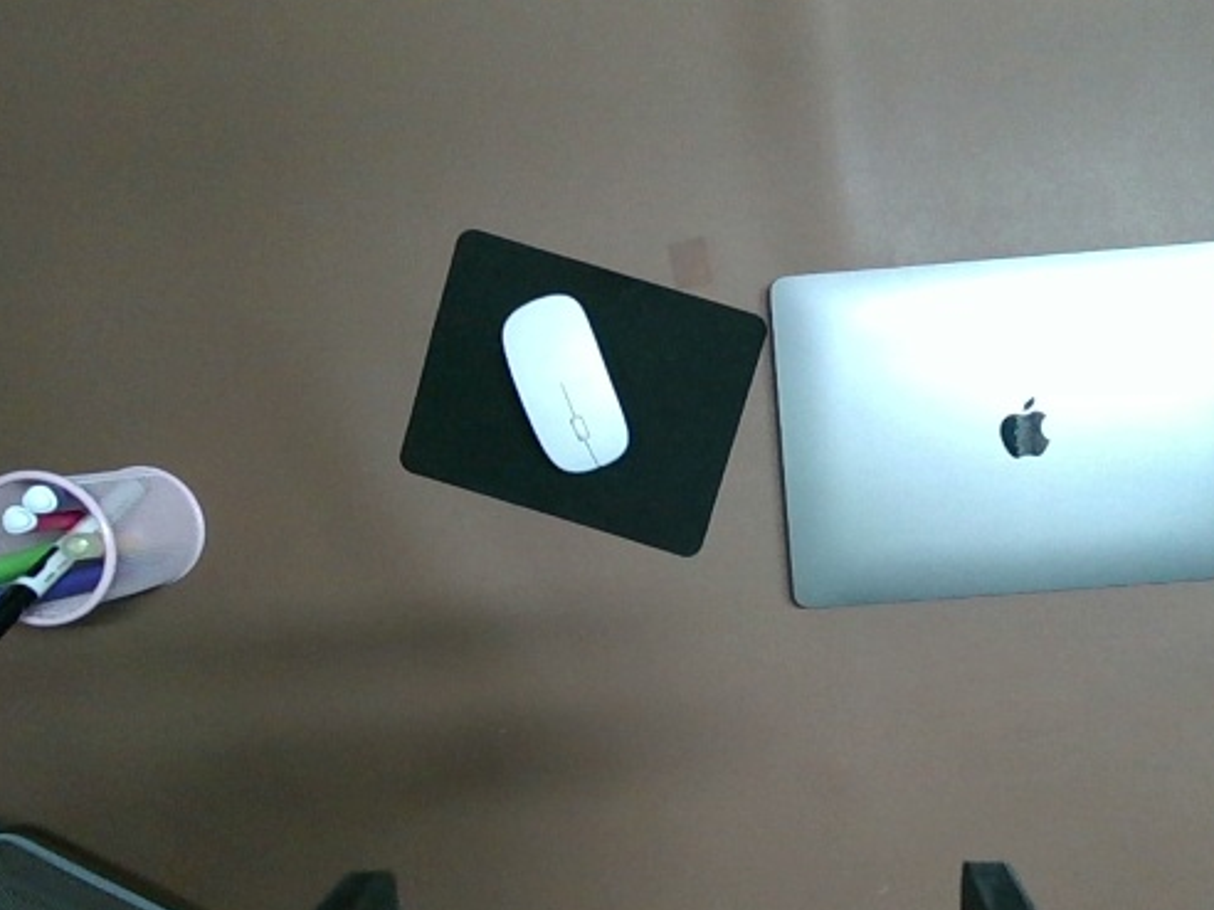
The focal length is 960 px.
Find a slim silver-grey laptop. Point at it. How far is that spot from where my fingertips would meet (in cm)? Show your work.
Where the fingertips would meet: pixel (685, 887), depth ≈ 16.4 cm
Slim silver-grey laptop: pixel (1030, 422), depth ≈ 60.2 cm
Ahead = object depth - fingertip depth = 60.2 - 16.4 = 43.8 cm
Right of the fingertips ≈ 19.0 cm
Down from the fingertips ≈ -12.7 cm
Straight-line distance = √(ahead² + right² + down²) = √(43.8² + 19.0² + (-12.7)²) = 49.4 cm
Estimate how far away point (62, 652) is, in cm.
65.3
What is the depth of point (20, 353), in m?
0.629
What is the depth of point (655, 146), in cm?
59.7
